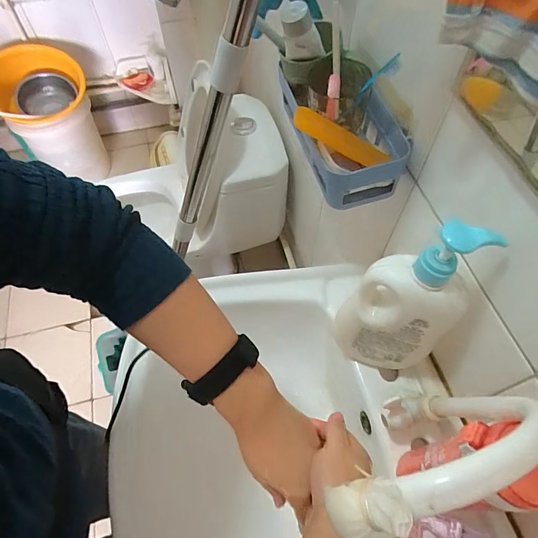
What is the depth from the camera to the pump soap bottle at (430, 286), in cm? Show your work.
Edge pixels: (462, 222), (364, 364)
Physical size across the line of sight ≈ 19.2 cm
Size in pixels = √((462 - 364)² + (364 - 222)²) = 173 px
Focal length ≈ 380 px
Distance = focal length × physical size / size in pixels = 380 × 19.2 / 173 = 42.2 cm
